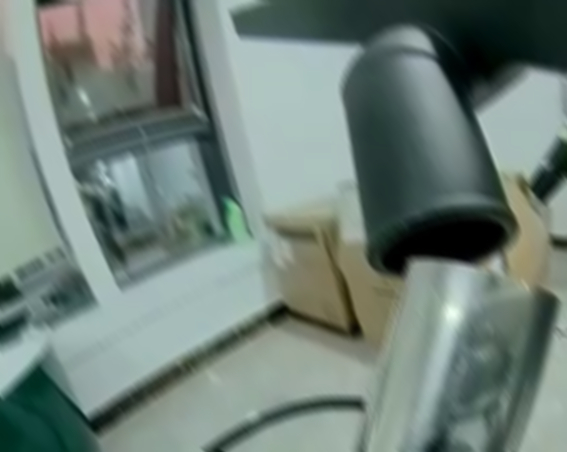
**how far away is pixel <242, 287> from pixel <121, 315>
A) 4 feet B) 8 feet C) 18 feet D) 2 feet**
D

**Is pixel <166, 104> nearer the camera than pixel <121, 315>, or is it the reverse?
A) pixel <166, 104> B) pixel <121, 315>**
B

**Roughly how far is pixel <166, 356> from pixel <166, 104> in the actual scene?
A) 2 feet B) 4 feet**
B

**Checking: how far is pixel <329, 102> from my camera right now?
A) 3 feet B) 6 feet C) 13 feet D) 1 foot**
B

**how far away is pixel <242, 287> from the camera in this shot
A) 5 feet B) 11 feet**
A

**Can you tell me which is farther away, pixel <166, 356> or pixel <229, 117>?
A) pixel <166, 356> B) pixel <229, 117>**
B

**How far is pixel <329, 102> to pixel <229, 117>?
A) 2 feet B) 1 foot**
A

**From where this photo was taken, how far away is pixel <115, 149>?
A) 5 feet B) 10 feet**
A

